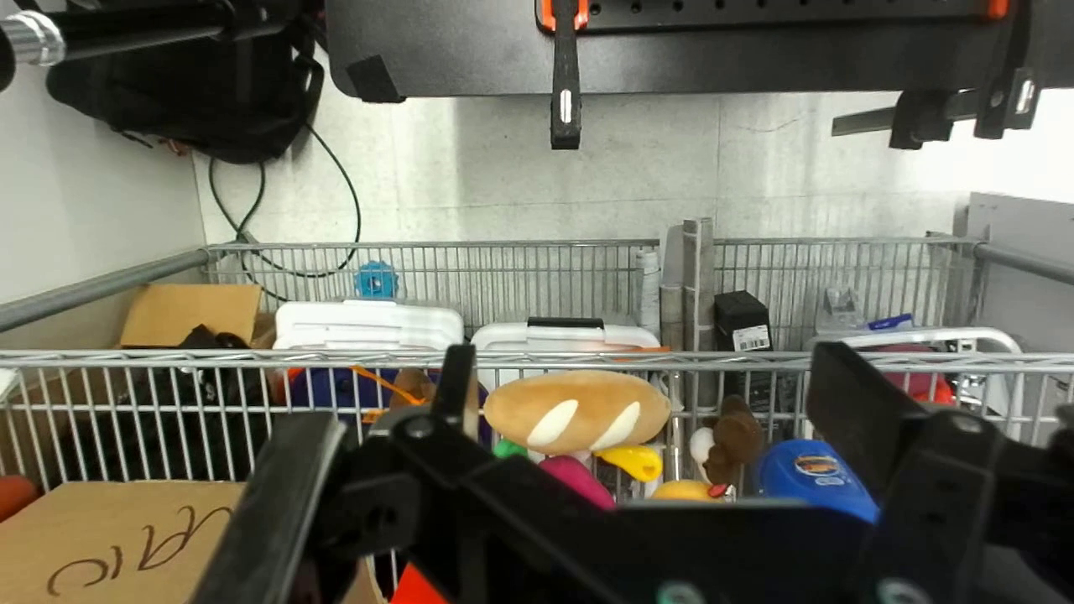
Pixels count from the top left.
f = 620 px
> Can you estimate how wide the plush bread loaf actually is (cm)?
around 5.9 cm
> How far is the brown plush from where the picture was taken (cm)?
around 45.7 cm
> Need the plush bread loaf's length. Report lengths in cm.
around 13.9 cm
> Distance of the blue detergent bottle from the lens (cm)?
around 44.2 cm
